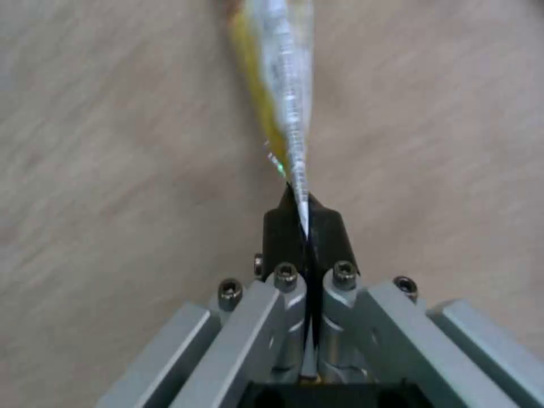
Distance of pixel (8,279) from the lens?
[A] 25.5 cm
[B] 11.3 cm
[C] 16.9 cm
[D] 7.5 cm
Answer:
[B] 11.3 cm
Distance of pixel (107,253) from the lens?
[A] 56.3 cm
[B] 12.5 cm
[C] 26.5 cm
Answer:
[B] 12.5 cm
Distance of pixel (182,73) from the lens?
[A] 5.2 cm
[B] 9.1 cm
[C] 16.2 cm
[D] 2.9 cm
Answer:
[C] 16.2 cm
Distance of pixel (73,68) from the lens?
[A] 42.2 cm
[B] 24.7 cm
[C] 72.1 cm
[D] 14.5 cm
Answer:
[D] 14.5 cm
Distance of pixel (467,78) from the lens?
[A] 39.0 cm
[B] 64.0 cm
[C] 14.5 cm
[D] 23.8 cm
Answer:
[D] 23.8 cm
